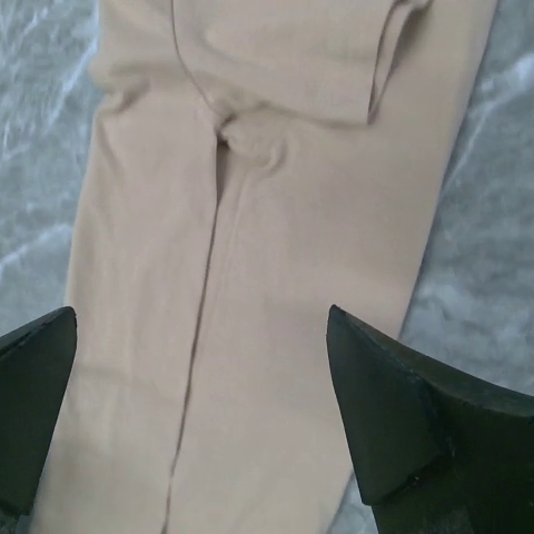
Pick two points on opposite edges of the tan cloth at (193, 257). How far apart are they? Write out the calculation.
Real span ≈ 23.5 cm
Endpoints: (73, 242), (413, 286)
Span in pixels = √((413 − 73)² + (286 − 242)²) = 343 px
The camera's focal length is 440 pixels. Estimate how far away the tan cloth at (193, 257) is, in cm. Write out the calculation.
Distance = focal length × real span / span in pixels = 440 × 23.5 / 343 = 30.1 cm
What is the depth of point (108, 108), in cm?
30.3
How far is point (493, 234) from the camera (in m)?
0.238
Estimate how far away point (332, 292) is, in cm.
27.0
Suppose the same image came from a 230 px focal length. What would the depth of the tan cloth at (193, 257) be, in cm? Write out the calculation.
Distance = focal length × real span / span in pixels = 230 × 23.5 / 343 = 15.8 cm
